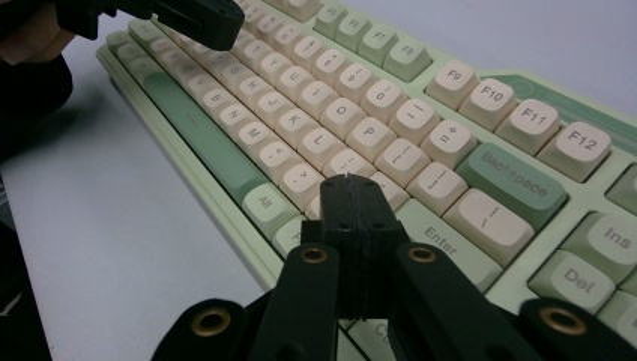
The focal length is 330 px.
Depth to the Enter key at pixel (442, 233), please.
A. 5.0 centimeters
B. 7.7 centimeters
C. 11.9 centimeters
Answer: C
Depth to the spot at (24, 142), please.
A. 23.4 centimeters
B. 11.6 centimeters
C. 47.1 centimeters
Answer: A
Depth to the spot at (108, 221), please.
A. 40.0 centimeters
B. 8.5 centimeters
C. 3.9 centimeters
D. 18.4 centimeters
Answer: D
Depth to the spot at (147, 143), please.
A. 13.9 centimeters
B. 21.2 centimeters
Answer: B
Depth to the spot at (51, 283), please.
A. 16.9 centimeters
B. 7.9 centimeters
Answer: A
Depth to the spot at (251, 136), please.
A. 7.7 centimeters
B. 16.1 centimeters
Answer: B
